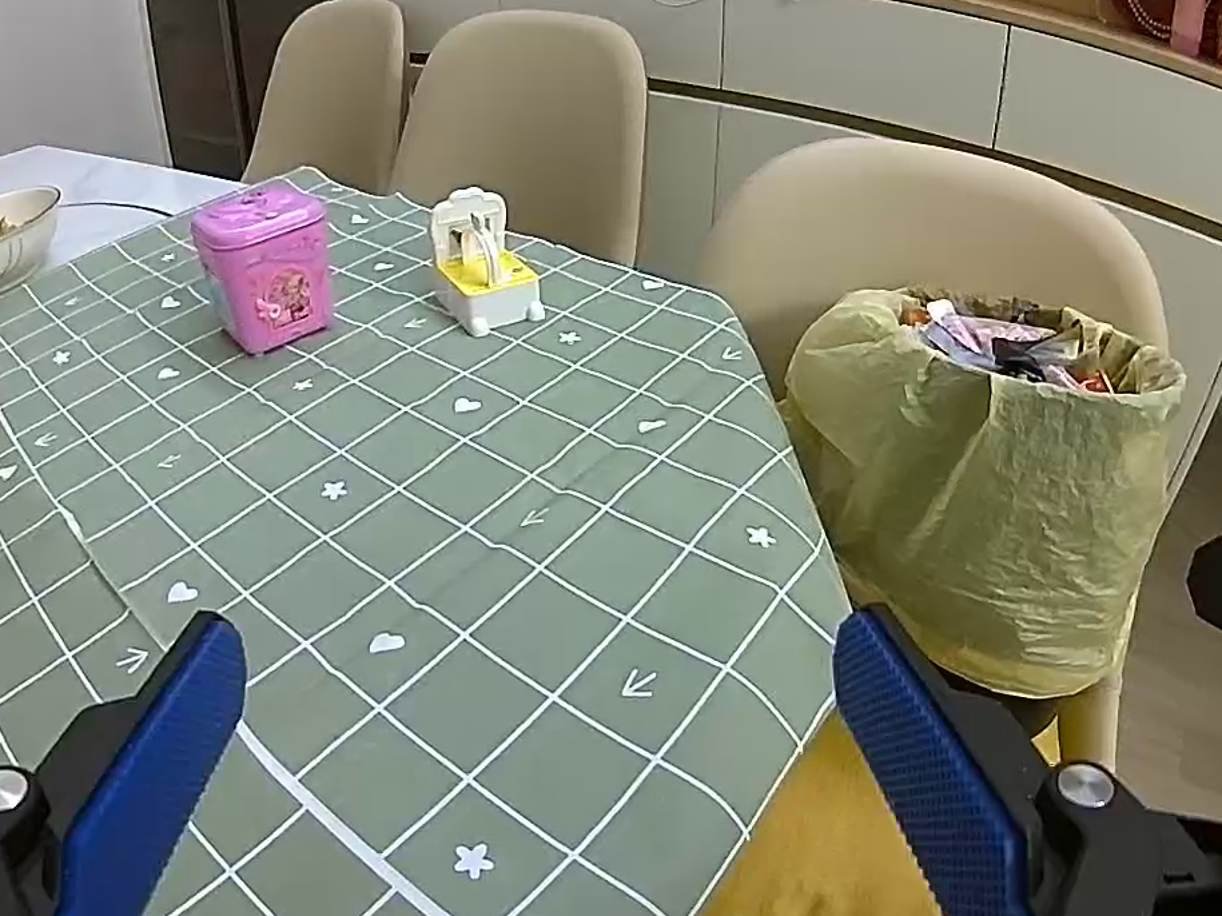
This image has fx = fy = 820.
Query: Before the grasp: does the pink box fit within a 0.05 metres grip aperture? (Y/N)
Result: N
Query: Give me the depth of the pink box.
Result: 0.483 metres
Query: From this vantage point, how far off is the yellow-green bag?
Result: 0.381 metres
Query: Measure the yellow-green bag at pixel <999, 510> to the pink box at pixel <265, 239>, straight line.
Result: 0.454 metres
